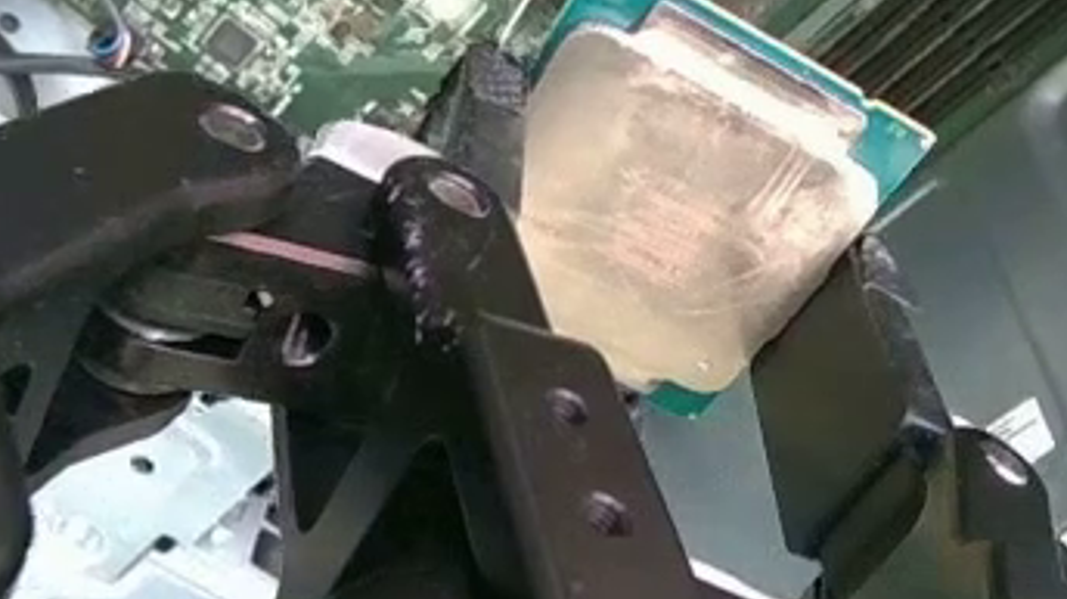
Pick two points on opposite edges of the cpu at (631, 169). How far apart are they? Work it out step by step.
Physical span ≈ 4.1 cm
Endpoints: (527, 106), (819, 282)
Span in pixels = √((819 - 527)² + (282 - 106)²) = 341 px
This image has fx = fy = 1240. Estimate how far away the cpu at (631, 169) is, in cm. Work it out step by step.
Distance = focal length × physical span / span in pixels = 1240 × 4.1 / 341 = 14.9 cm
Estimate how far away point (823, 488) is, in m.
0.13
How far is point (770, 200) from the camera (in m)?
0.14
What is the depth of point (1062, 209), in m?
0.29
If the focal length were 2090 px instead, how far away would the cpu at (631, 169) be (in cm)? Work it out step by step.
Distance = focal length × physical span / span in pixels = 2090 × 4.1 / 341 = 25.1 cm
